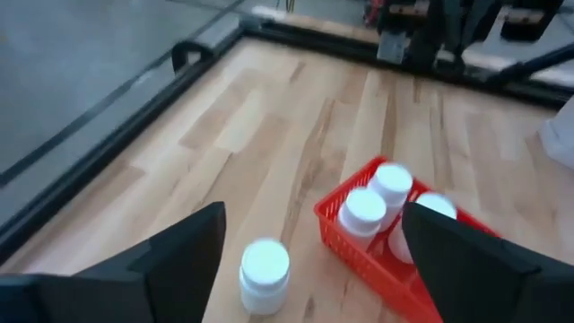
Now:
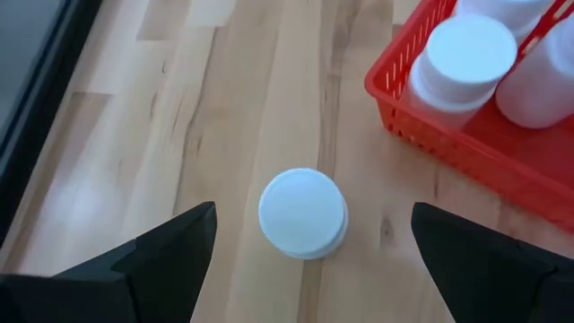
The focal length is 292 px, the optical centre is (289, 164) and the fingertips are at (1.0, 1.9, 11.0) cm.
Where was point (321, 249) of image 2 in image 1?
[272, 284]
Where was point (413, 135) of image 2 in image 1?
[337, 246]
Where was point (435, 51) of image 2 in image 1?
[350, 201]
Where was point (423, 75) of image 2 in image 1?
[344, 213]
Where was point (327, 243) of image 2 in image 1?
[277, 281]
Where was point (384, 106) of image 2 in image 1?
[322, 223]
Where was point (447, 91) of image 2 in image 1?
[354, 222]
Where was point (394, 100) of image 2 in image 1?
[328, 221]
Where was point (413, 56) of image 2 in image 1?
[341, 203]
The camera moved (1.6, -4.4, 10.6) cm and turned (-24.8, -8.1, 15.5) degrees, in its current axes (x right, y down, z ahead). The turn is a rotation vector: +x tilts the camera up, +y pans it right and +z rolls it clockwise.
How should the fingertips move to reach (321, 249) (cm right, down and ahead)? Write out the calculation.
Match in image 1: (272, 284)
Lens distortion: small
Corrected for the turn = (272, 284) rotated by (24.8, 8.1, -15.5) degrees = (327, 148)
Disparity in y = 148 − 249 = -101 px
Pixels from centre = 148 − 164 = -16 px
Depth = (focal length × move down − pixels from centre × move ahead) ÷ disparity = (292 × (-4.4) − (-16) × 10.6) ÷ (-101) = (-1284.8 − (-169.6)) ÷ (-101) = -1115.2 ÷ (-101) = 11.0 cm
Right of the camera = (x − centre x) × depth ÷ focal length = (321 − 289) × 11.0 ÷ 292 = 1.2 cm
Down from the camera = (y − centre y) × depth ÷ focal length = (249 − 164) × 11.0 ÷ 292 = 3.2 cm
From the fingertips = (right, down, depth) − fingertips = (1.2, 3.2, 11.0) − (1.0, 1.9, 11.0) = (0.2, 1.3, 0.0) cm
Is that point where the fingertips would close? maybe
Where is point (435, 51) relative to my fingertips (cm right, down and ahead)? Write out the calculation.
Match in image 1: (350, 201)
Lens distortion: small
Corrected for the turn = (350, 201) rotated by (24.8, 8.1, -15.5) degrees = (390, 46)
Disparity in x = 390 − 435 = -45 px
Pixels from centre = 390 − 289 = 101 px
Depth = (focal length × move right − pixels from centre × move ahead) ÷ disparity = (292 × 1.6 − 101 × 10.6) ÷ (-45) = (467.2 − 1070.6) ÷ (-45) = -603.4 ÷ (-45) = 13.4 cm
Right of the camera = (x − centre x) × depth ÷ focal length = (435 − 289) × 13.4 ÷ 292 = 6.7 cm
Down from the camera = (y − centre y) × depth ÷ focal length = (51 − 164) × 13.4 ÷ 292 = -5.2 cm
From the fingertips = (right, down, depth) − fingertips = (6.7, -5.2, 13.4) − (1.0, 1.9, 11.0) = (5.7, -7.1, 2.4) cm
Is that point where the fingertips would close? no
